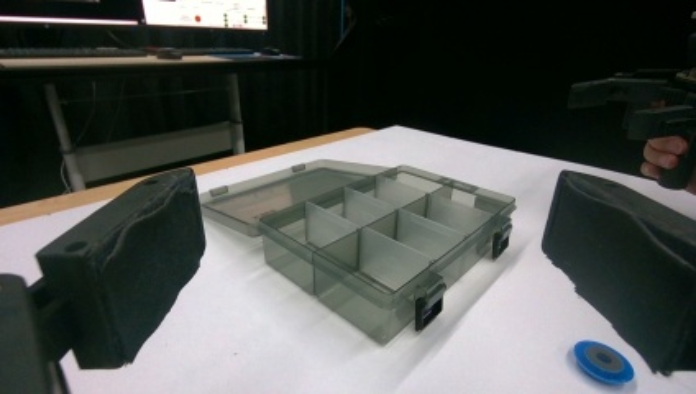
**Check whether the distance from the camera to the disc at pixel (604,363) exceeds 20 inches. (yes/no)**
No

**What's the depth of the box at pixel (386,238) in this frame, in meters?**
Estimated at 0.256 meters.

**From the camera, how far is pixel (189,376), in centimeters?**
Roughly 19.5 centimeters from the viewpoint.

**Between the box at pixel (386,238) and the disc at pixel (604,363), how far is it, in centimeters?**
Estimated: 14.7 centimeters.

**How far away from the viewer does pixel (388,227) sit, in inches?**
Somewhere near 11.9 inches.

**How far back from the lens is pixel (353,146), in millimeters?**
Close to 626 millimeters.

